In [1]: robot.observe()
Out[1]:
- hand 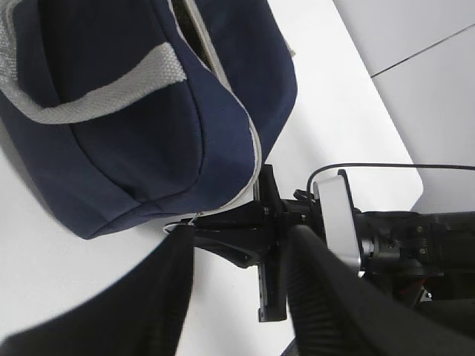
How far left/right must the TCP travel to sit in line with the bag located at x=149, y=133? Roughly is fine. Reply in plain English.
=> About 5 centimeters to the left, I think.
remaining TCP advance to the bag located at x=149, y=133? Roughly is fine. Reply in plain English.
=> 9 centimeters more.
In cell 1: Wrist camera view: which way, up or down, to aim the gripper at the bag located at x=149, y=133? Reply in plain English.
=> Camera frame says up.
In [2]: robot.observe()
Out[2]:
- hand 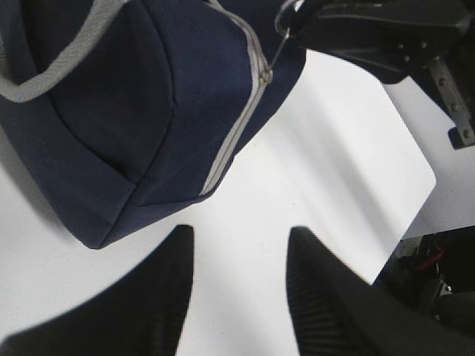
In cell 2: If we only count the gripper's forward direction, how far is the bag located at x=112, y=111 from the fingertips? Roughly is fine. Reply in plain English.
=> Something like 10 centimeters.
